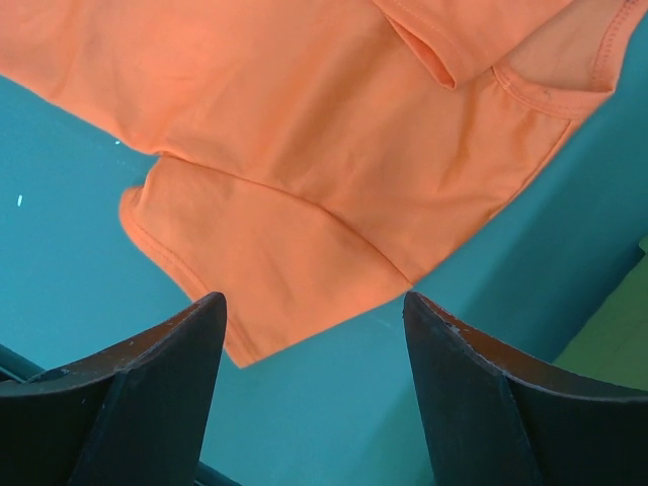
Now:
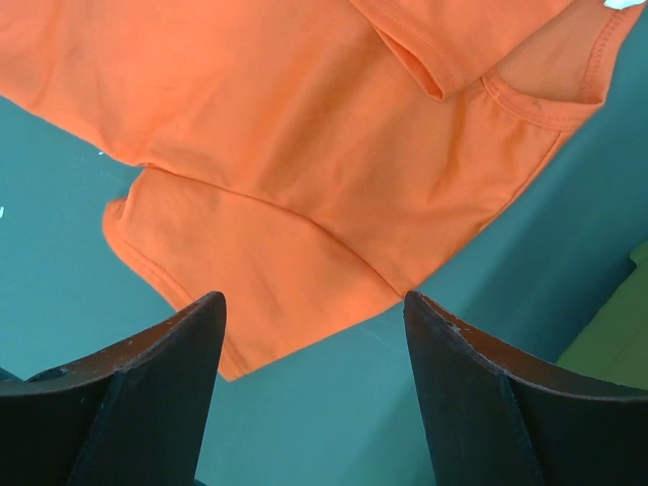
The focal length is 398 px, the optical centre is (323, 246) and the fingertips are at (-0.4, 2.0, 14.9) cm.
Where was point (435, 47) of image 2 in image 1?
[448, 37]
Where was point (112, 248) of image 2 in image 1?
[129, 235]
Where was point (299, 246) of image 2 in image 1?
[311, 234]
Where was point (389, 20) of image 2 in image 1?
[402, 11]
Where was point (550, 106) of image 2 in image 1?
[560, 95]
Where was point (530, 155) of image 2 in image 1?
[540, 143]
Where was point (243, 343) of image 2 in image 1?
[255, 330]
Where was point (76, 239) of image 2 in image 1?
[92, 227]
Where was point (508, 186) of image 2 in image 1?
[518, 175]
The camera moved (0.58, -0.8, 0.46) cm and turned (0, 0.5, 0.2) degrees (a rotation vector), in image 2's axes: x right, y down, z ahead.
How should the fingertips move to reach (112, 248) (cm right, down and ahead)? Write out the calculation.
In image 1: (129, 235)
Lens distortion: small
Corrected for the turn = (129, 235) rotated by (0, -0.5, -0.2) degrees = (125, 236)
Disparity in x = 125 − 112 = 13 px
Pixels from centre = 125 − 323 = -198 px
Depth = (focal length × move right − pixels from centre × move ahead) ÷ disparity = (398 × 0.58 − (-198) × 0.46) ÷ 13 = (230.84 − (-91.08)) ÷ 13 = 321.92 ÷ 13 = 24.8 cm
Right of the camera ≈ -13.3 cm
Down from the camera ≈ 0.1 cm
Offset = (right, down, depth) − fingertips = (-13.3, 0.1, 24.8) − (-0.4, 2.0, 14.9) = (-12.9, -1.9, 9.9) cm
Between the fingers? no
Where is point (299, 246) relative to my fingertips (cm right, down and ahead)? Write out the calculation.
In image 1: (311, 234)
Lens distortion: small
Corrected for the turn = (311, 234) rotated by (0, -0.5, -0.2) degrees = (307, 234)
Disparity in y = 234 − 246 = -12 px
Pixels from centre = 234 − 246 = -12 px
Depth = (focal length × move down − pixels from centre × move ahead) ÷ disparity = (398 × (-0.8) − (-12) × 0.46) ÷ (-12) = (-318.4 − (-5.52)) ÷ (-12) = -312.88 ÷ (-12) = 26.1 cm
Right of the camera = (x − centre x) × depth ÷ focal length = (299 − 323) × 26.1 ÷ 398 = -1.6 cm
Down from the camera = (y − centre y) × depth ÷ focal length = (246 − 246) × 26.1 ÷ 398 = 0.0 cm
Offset = (right, down, depth) − fingertips = (-1.6, 0.0, 26.1) − (-0.4, 2.0, 14.9) = (-1.2, -2.0, 11.2) cm
Between the fingers? no
